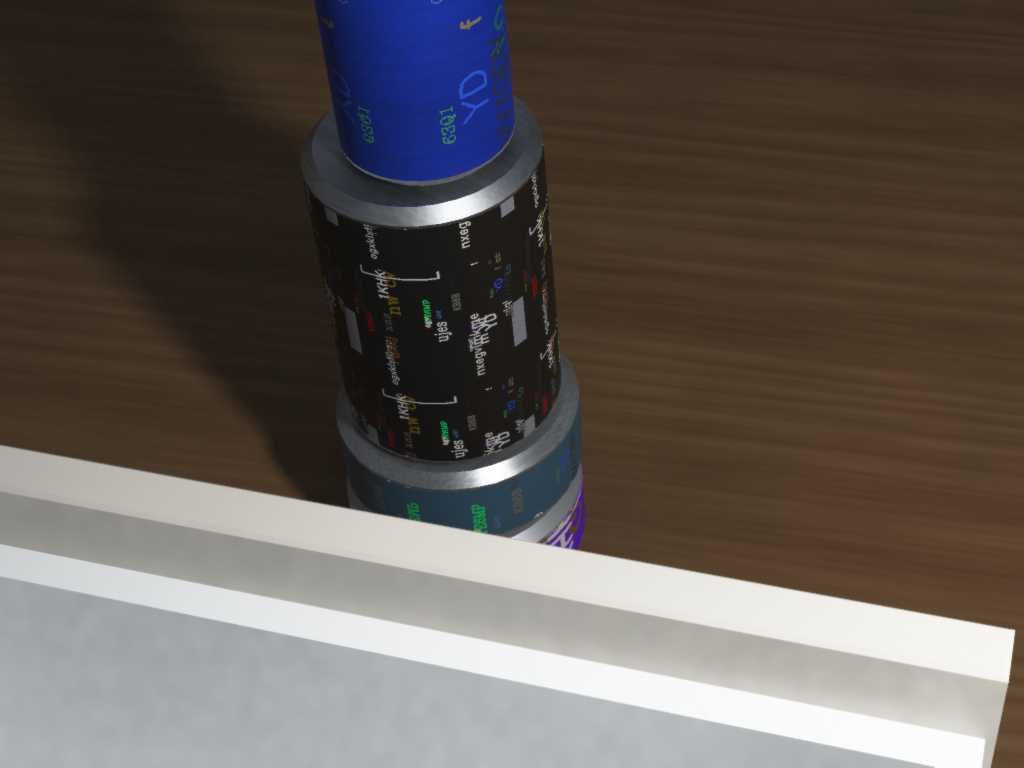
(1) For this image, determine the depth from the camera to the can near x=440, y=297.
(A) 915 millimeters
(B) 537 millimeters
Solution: B
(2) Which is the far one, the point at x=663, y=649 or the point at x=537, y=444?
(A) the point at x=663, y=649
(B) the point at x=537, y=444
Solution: B
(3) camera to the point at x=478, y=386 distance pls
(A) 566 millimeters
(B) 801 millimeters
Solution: A
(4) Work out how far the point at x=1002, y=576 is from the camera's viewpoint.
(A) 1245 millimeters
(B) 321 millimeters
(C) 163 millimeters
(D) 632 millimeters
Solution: D
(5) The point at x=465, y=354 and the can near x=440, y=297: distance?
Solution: 26 millimeters.
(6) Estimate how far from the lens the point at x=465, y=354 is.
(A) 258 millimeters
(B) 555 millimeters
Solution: B
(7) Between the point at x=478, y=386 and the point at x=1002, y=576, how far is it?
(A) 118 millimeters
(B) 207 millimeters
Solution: B
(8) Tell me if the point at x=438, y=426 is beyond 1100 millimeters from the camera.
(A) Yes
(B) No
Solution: B
